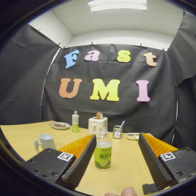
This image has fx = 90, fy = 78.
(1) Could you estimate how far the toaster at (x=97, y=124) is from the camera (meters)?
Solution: Its depth is about 0.627 m.
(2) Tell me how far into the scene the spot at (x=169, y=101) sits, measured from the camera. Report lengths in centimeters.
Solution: About 72.0 cm from the camera.
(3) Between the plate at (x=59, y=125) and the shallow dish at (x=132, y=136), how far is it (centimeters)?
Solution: My estimate is 69.1 cm.
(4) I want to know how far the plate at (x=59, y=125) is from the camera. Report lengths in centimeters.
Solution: 78.5 cm or so.
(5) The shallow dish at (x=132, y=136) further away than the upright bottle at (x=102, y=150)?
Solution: yes
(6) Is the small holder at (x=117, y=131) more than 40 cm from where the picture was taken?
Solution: yes
